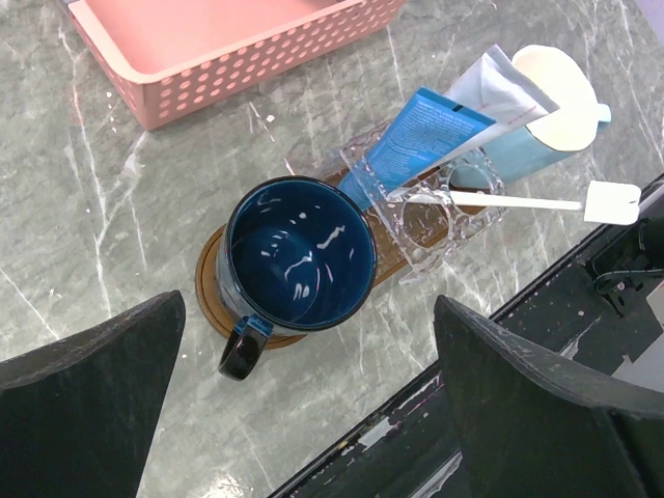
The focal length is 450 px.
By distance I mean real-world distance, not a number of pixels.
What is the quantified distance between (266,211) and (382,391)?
183mm

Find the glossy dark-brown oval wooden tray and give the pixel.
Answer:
(392, 261)

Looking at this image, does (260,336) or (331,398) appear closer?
(260,336)

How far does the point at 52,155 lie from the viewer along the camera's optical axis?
12.60 inches

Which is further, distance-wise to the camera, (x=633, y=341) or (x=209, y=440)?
(x=633, y=341)

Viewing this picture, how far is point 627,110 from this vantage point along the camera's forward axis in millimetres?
569

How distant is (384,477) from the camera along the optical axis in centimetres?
34.9

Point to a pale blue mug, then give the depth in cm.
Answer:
(574, 116), 31.9 cm

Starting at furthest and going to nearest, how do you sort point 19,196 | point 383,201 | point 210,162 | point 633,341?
point 633,341, point 210,162, point 19,196, point 383,201

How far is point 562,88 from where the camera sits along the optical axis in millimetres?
328

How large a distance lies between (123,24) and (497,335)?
15.21 inches

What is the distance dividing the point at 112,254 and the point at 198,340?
0.287ft

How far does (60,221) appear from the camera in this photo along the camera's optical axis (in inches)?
12.28

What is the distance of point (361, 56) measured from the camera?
0.439 m

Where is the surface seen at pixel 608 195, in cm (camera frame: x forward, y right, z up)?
(26.3, 16.2, 3.1)

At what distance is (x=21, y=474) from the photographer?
0.069 meters

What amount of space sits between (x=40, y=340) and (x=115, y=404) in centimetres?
24.0

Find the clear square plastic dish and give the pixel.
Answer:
(427, 222)

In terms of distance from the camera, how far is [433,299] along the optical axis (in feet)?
1.326

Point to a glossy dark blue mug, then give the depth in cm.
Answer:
(302, 260), 32.6 cm

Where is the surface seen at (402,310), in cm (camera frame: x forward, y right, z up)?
(39.0, 6.1, -5.4)
